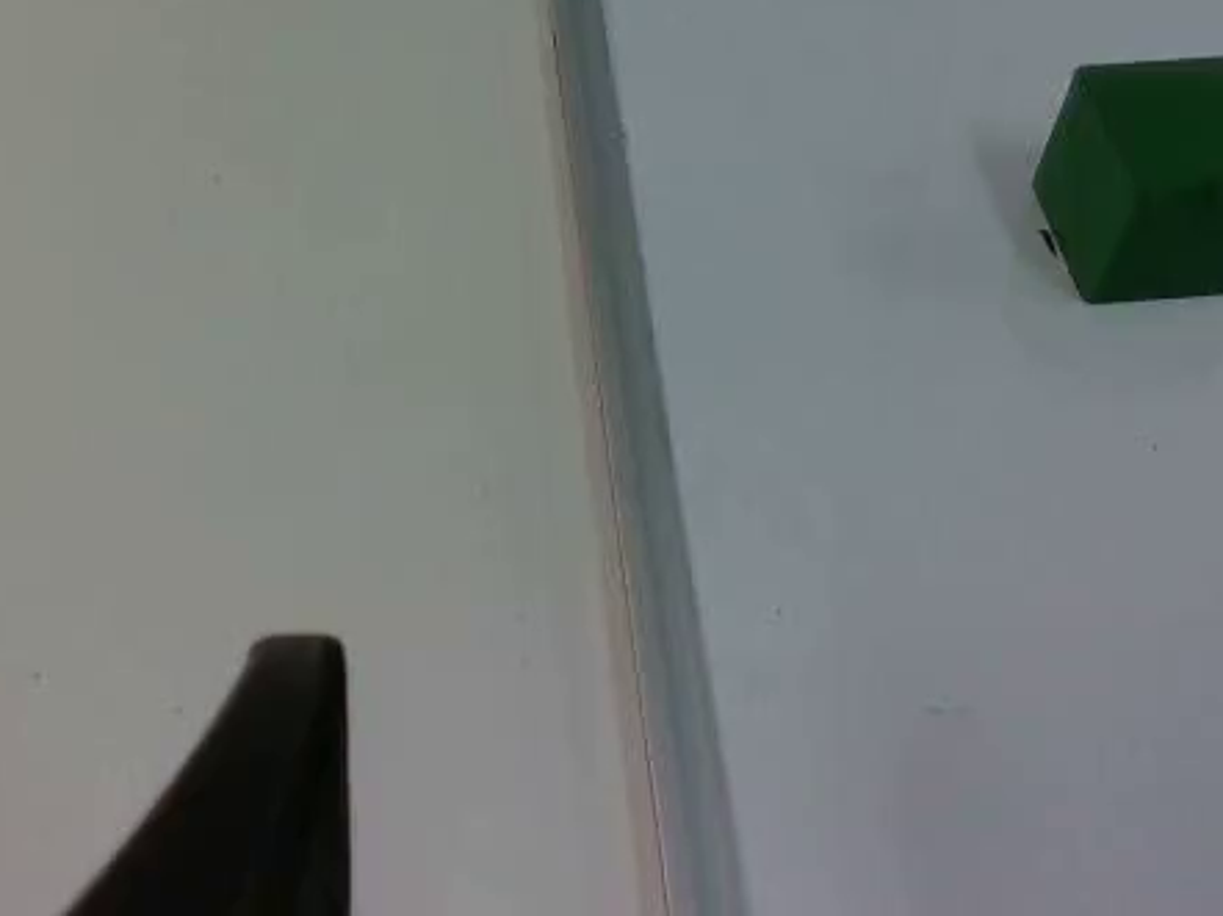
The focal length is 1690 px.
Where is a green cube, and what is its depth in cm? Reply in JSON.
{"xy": [1160, 178], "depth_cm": 45.4}
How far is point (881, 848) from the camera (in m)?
0.388
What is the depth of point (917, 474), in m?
0.455
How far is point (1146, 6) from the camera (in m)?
0.581
